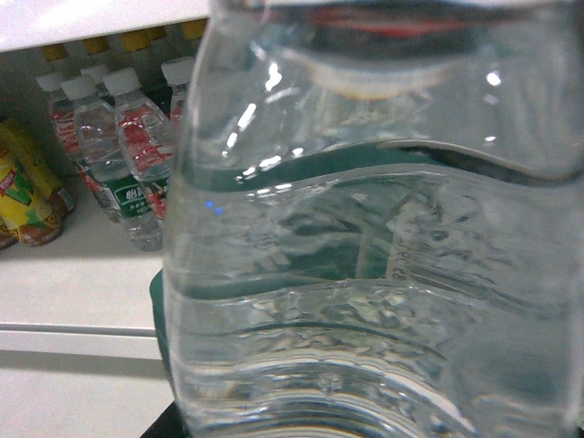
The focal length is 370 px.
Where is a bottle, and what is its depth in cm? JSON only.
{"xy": [96, 132], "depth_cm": 40.1}
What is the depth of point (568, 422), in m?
0.107
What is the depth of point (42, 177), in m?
0.566
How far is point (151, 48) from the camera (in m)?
0.403
